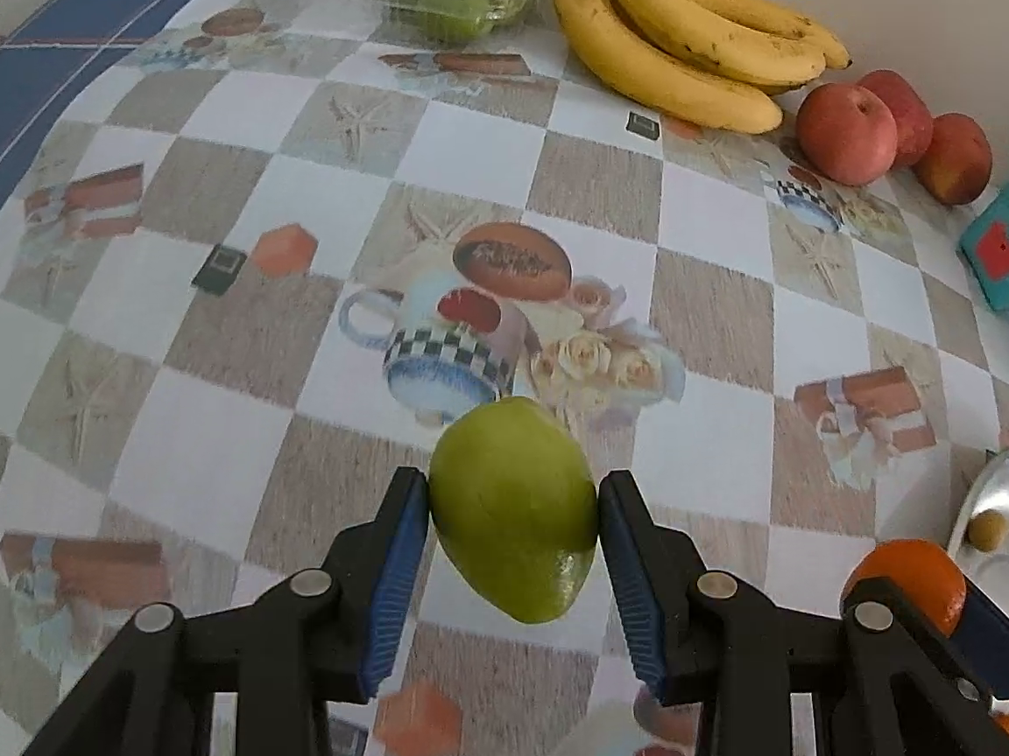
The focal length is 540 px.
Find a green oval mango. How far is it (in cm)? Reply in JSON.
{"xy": [511, 517], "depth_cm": 10.6}
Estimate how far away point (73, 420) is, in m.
0.175
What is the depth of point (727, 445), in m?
0.213
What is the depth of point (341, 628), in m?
0.070
